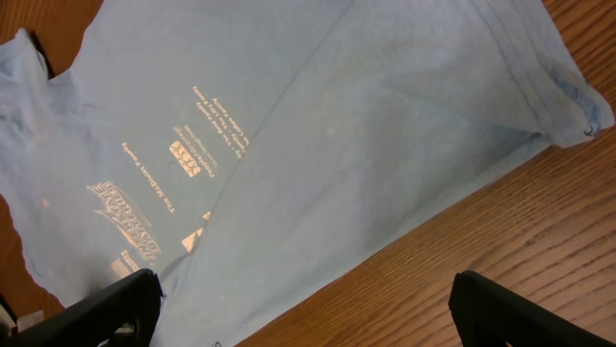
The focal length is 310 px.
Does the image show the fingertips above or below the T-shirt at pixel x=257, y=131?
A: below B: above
A: below
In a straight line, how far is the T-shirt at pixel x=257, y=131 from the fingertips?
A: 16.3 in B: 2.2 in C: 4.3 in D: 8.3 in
D: 8.3 in
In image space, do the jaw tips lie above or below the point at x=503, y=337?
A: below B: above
B: above
